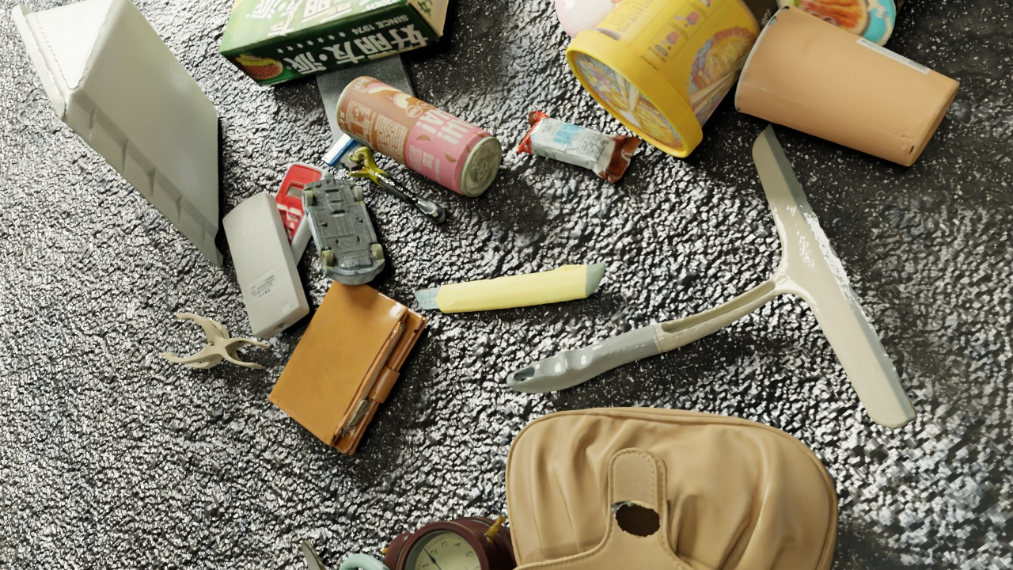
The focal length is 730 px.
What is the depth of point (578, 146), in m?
0.582
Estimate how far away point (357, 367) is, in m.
0.608
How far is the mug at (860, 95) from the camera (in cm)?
49.5
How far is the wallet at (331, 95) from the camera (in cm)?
71.9
